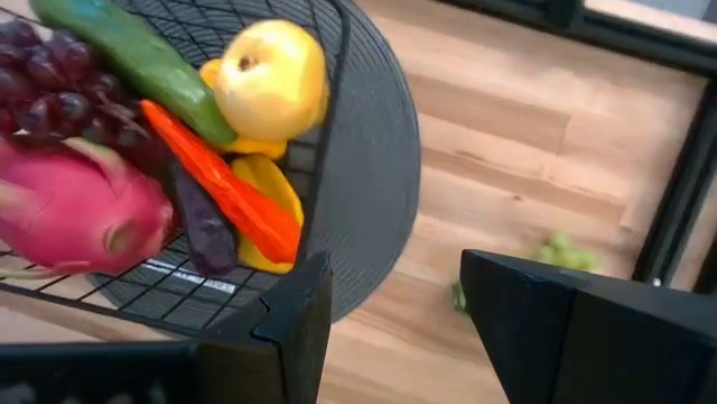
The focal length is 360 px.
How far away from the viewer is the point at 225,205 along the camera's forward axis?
0.258 meters

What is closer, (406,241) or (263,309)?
(263,309)

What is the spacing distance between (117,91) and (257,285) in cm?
20.5

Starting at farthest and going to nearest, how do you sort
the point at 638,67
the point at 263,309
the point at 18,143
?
the point at 638,67, the point at 18,143, the point at 263,309

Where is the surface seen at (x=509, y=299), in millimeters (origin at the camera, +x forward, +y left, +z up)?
(77, -31, -20)

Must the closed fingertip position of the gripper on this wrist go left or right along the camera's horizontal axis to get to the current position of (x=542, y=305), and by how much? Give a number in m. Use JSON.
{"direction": "right", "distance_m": 0.023}

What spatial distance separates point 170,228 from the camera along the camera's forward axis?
27.6 cm

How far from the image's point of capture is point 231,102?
0.223 m

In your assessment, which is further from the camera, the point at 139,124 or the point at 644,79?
the point at 644,79

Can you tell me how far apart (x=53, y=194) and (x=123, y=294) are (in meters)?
0.188

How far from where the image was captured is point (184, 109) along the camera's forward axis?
24.6cm

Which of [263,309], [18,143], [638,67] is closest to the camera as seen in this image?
[263,309]

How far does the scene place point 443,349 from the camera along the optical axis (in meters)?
0.353

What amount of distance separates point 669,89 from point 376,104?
26.2 cm

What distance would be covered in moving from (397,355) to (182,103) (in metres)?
0.290

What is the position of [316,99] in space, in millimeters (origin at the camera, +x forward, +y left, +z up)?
(230, 31, 66)

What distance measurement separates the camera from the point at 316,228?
0.350 m

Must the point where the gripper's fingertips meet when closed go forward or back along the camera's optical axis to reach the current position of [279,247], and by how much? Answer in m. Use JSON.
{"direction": "forward", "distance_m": 0.150}

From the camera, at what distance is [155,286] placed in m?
0.365

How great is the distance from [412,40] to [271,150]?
16.5 cm

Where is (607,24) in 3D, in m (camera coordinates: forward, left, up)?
(0.307, -0.208, 0.154)

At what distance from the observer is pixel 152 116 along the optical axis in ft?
0.810

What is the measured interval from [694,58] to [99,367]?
43.3cm

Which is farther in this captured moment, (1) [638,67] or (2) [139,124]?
(1) [638,67]

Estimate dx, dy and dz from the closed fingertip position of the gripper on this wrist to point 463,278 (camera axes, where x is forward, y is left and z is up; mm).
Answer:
(-6, -17, -3)

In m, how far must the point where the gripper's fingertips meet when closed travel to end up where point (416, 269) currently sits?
0.246

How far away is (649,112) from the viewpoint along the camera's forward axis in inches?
12.71
